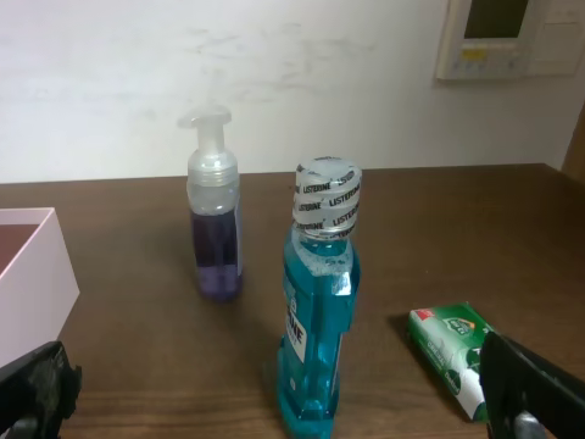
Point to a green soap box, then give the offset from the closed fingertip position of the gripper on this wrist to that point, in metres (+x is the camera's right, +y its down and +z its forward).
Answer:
(451, 354), offset (0.119, 0.060, 0.192)

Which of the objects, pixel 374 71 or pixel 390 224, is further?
pixel 374 71

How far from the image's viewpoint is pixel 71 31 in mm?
489

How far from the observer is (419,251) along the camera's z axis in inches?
17.81

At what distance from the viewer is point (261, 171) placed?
2.086ft

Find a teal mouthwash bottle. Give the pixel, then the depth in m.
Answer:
(317,318), 0.198 m

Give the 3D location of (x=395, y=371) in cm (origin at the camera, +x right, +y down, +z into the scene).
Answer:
(7.7, 11.5, 30.5)

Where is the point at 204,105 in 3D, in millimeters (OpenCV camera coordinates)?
(-130, -167, 569)

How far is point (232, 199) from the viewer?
33.1cm

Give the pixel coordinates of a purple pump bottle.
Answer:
[216,232]

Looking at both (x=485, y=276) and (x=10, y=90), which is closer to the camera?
(x=485, y=276)

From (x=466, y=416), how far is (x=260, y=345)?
152mm

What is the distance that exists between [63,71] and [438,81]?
54.0 centimetres

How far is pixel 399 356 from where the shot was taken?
1.042 feet

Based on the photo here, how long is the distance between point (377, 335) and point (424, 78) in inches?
16.91

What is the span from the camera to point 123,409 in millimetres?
261

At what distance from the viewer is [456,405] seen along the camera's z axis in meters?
0.283

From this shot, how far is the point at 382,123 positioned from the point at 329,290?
49.5 centimetres

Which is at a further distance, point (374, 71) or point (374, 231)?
point (374, 71)

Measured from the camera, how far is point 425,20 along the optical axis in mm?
566
